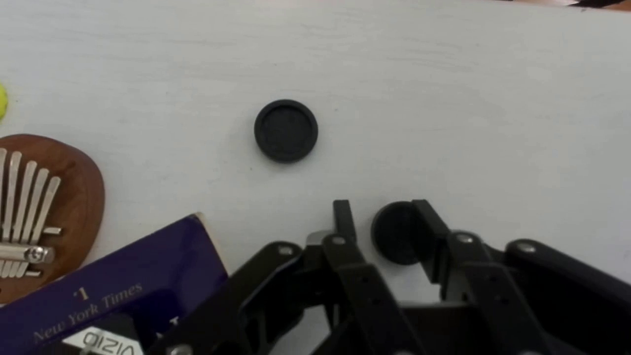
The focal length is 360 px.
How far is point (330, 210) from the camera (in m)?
0.179
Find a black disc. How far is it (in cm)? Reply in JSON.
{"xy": [286, 124], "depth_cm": 17.8}
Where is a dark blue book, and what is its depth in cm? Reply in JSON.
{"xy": [143, 286], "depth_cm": 13.6}
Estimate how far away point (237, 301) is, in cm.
9.5
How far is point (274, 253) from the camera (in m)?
0.116
